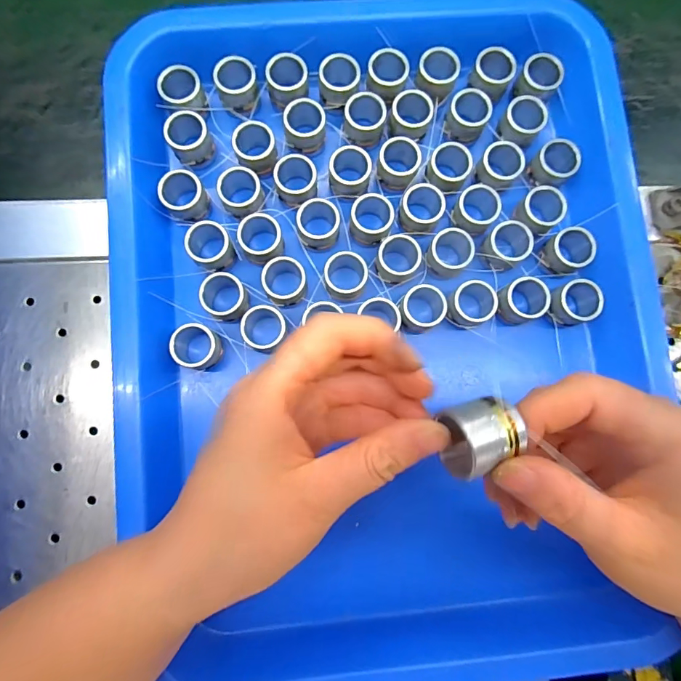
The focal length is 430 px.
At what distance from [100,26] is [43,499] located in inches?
12.24

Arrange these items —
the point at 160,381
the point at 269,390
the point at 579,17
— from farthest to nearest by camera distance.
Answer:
the point at 579,17 > the point at 160,381 > the point at 269,390

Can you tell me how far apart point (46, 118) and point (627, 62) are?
0.402 m

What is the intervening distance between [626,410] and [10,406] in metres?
0.310

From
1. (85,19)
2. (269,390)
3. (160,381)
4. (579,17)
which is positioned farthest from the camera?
(85,19)

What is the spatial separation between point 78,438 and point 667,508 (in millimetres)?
286

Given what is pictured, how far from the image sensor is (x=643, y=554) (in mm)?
141

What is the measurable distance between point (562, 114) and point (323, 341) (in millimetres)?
244

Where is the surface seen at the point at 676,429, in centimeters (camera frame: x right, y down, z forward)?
(11.1, 3.0, 14.1)

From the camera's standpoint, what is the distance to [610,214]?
251 mm

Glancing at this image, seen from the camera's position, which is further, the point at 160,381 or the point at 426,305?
the point at 426,305

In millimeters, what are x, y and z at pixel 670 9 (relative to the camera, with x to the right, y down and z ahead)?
(243, -243, 323)

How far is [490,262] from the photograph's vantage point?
26.3 cm

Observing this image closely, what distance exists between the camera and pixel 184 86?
268 mm

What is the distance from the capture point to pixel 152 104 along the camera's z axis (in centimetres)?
25.9

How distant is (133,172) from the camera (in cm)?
24.6

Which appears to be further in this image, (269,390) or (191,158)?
(191,158)

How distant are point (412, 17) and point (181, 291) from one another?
0.220 m

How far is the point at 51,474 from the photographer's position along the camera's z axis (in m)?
0.249

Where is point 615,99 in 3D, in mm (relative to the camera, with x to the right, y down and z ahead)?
(163, -142, 258)

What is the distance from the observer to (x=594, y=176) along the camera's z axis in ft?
0.862

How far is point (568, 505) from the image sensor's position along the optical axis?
0.463 feet

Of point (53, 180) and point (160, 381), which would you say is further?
point (53, 180)
